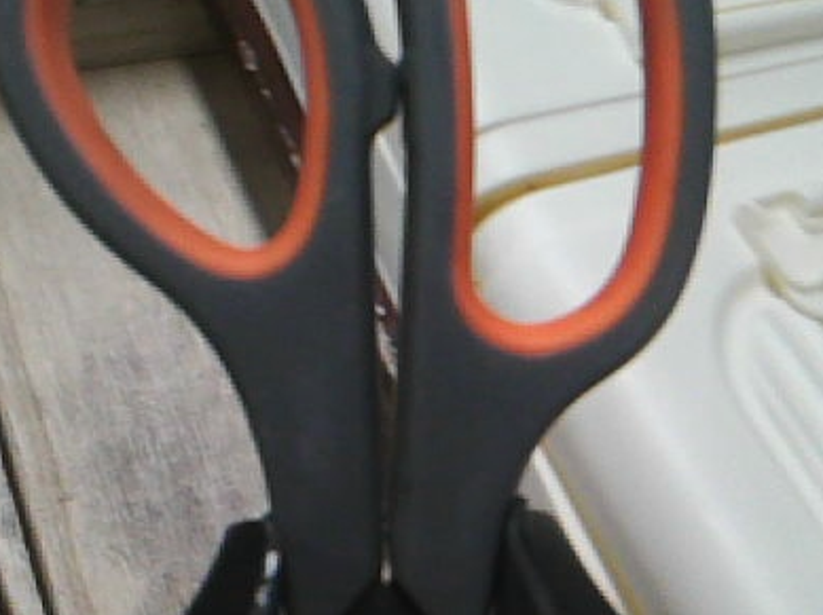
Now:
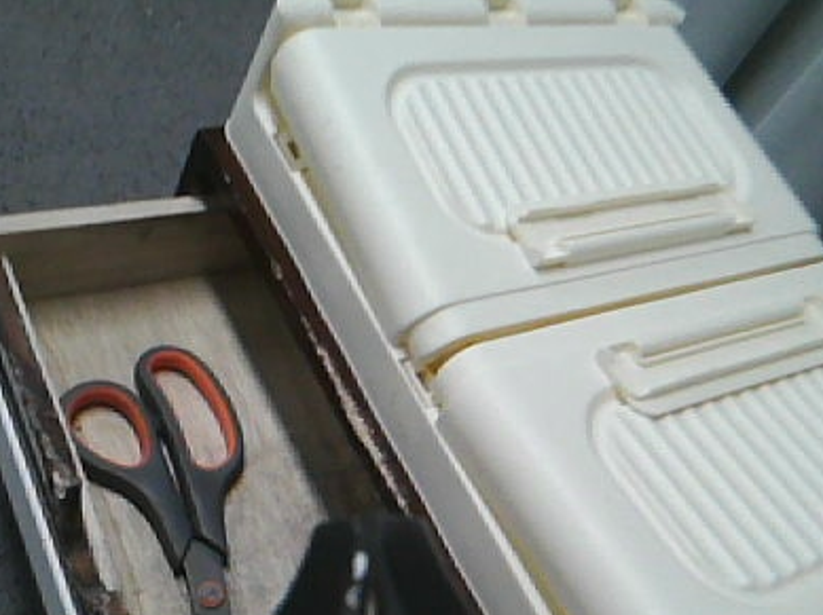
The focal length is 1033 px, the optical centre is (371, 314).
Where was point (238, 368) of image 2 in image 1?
[219, 191]
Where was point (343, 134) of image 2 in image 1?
out of view
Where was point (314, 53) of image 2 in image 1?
out of view
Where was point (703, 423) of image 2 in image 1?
out of view
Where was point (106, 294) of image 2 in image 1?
hidden
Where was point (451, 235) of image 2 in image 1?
[512, 8]
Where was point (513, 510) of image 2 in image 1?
[580, 468]
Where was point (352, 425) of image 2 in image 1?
hidden
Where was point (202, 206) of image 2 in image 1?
out of view
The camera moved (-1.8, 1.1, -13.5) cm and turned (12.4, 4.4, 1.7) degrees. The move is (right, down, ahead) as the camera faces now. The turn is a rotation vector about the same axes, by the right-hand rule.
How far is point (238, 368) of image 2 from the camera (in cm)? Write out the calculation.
In image 1: (219, 191)
Lens distortion: small
With the camera's turn undone = (219, 191) rotated by (-12.4, -4.4, -1.7) degrees = (137, 421)
Disparity in x = 137 - 238 = -101 px
Pixels from centre = 137 - 371 = -234 px
Depth = (focal length * move right - pixels from centre * move ahead) / disparity = (1033 * (-1.8) - (-234) * (-13.5)) / (-101) = (-1859.4 - 3159) / (-101) = -5018.4 / (-101) = 49.7 cm
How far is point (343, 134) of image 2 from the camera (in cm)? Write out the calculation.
In image 1: out of view, so can't triangulate
Depth by eye ~ 39.6 cm
